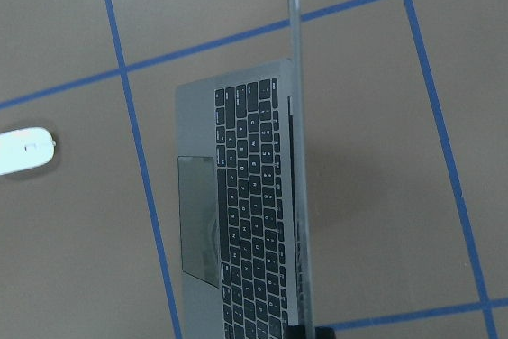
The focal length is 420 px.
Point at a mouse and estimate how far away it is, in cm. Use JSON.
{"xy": [25, 148], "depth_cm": 55.7}
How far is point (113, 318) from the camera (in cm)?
56.4
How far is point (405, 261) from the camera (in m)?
0.49
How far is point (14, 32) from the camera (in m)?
0.61
